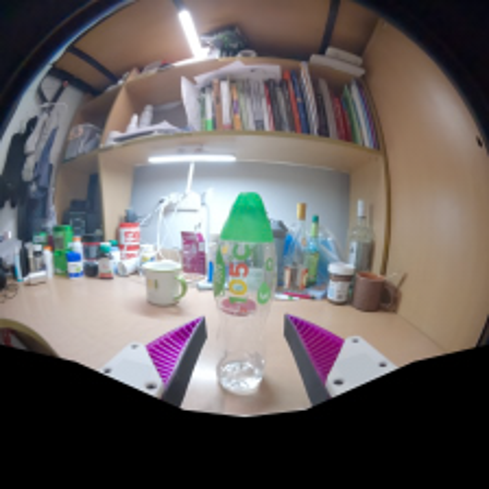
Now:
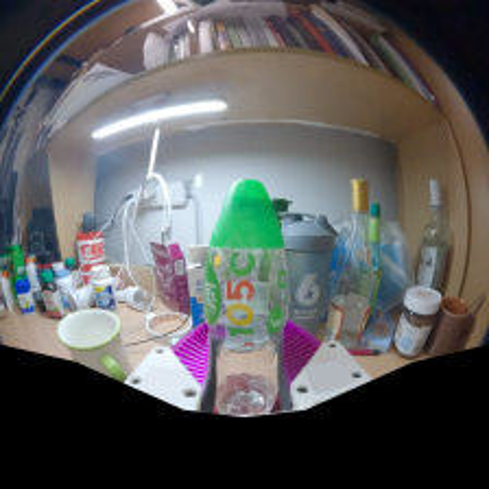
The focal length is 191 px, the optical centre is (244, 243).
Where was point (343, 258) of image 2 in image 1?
[292, 245]
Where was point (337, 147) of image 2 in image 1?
[306, 175]
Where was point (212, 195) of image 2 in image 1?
[219, 204]
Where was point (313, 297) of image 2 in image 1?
[273, 261]
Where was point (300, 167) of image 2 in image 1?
[278, 189]
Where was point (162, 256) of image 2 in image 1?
[190, 239]
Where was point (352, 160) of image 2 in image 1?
[316, 184]
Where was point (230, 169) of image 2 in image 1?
[232, 188]
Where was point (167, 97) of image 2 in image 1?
[201, 147]
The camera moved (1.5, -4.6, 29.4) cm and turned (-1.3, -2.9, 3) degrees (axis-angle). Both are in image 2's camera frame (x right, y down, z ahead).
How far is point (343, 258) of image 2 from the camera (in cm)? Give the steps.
Match in image 1: (292, 245)
Lens distortion: too large to triangulate
Depth by eye: about 28.6 cm
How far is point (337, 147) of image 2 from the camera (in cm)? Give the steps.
Match in image 1: (306, 175)
Lens distortion: too large to triangulate
Depth by eye: about 49.1 cm
